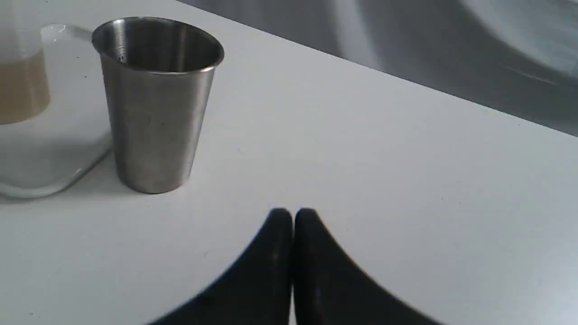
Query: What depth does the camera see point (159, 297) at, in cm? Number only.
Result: 26.6
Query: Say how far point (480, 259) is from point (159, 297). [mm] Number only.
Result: 284
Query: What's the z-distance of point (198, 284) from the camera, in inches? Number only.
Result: 11.1
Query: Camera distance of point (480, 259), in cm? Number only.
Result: 37.6
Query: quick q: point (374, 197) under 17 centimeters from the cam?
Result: No
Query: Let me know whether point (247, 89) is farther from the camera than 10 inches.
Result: Yes
